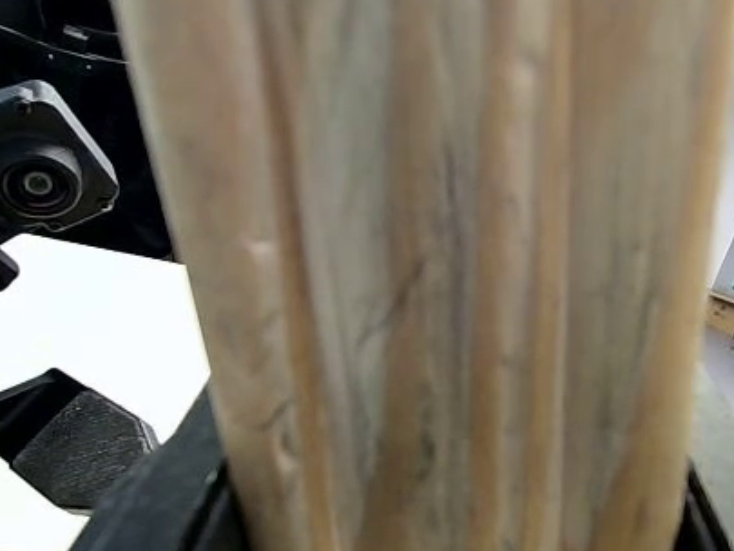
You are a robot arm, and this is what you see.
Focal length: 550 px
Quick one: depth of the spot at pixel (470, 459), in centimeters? 5.7cm
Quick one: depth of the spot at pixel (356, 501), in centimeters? 6.1cm
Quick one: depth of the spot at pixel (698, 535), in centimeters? 5.0cm
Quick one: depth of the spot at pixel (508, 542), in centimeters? 5.8cm
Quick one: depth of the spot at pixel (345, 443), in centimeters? 5.9cm
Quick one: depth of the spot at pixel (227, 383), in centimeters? 6.0cm
